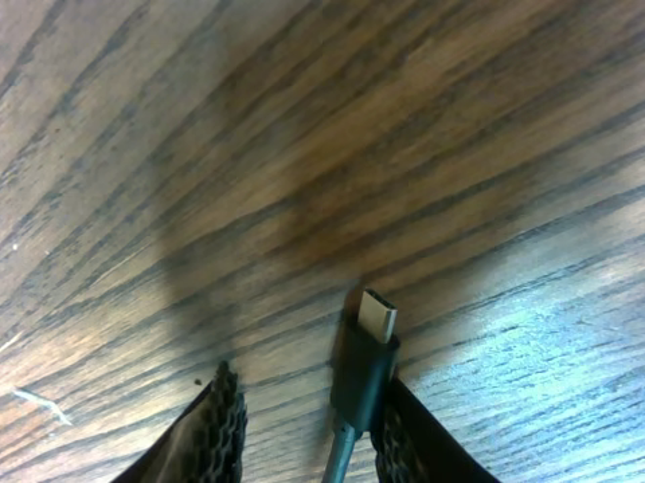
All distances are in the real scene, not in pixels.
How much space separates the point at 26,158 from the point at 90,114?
18mm

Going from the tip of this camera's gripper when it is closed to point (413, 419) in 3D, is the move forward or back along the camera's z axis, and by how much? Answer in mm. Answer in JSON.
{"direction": "back", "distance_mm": 22}

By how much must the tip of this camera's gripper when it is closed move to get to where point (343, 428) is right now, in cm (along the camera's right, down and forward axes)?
(0.6, 0.8, 0.5)

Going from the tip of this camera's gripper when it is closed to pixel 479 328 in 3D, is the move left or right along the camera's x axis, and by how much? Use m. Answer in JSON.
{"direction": "right", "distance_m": 0.031}

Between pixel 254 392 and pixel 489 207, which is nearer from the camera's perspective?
pixel 489 207

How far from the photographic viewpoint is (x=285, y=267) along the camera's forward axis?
84 millimetres

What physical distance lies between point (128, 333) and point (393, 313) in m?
0.06

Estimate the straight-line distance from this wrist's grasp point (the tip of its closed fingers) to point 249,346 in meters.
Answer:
0.02

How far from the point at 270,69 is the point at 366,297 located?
1.74 inches

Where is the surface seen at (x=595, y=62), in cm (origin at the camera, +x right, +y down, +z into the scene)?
(3.8, -2.5, 6.1)

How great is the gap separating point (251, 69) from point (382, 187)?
0.093 feet

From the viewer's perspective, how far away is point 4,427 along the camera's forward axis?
12.3cm

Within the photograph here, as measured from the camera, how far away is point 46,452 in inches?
4.96

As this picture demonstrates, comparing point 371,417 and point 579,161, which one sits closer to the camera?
point 579,161

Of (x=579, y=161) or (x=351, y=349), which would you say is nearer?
(x=579, y=161)

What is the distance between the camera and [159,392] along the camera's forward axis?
0.349 feet

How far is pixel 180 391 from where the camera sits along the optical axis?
10.5cm

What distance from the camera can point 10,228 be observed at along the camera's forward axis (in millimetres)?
89

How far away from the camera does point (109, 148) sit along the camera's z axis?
0.255ft

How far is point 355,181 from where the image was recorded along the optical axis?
74 mm

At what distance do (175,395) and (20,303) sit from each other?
41 mm

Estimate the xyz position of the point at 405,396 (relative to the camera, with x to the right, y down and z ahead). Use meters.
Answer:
(0.016, 0.029, 0.082)

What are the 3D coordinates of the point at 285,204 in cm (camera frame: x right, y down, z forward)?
(-0.7, -0.7, 7.8)

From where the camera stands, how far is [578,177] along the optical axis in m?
0.07
